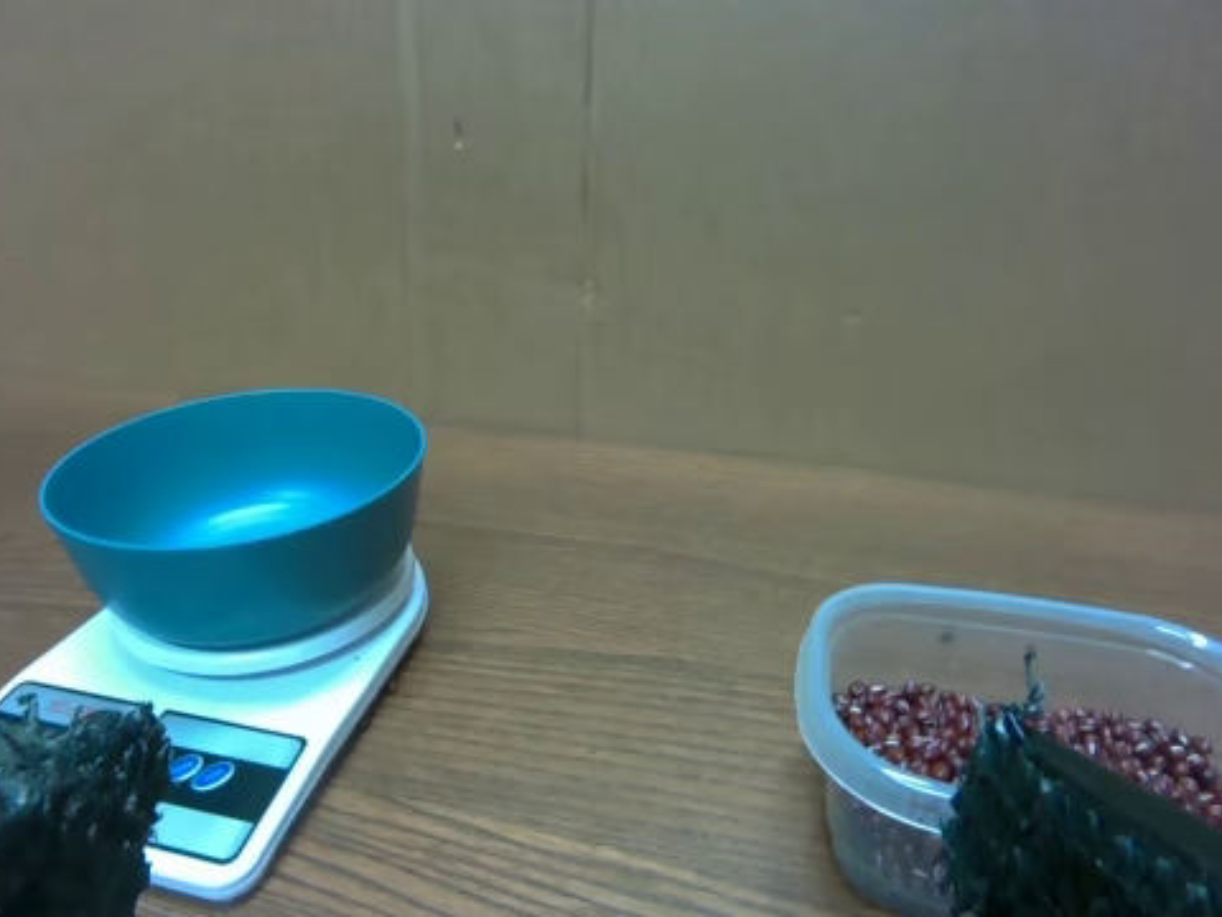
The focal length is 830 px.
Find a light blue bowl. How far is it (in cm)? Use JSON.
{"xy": [232, 508], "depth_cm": 44.7}
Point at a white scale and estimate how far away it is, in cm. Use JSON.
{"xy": [260, 709], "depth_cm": 34.2}
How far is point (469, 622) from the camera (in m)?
0.436
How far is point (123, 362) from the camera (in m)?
0.766
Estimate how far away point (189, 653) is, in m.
0.348
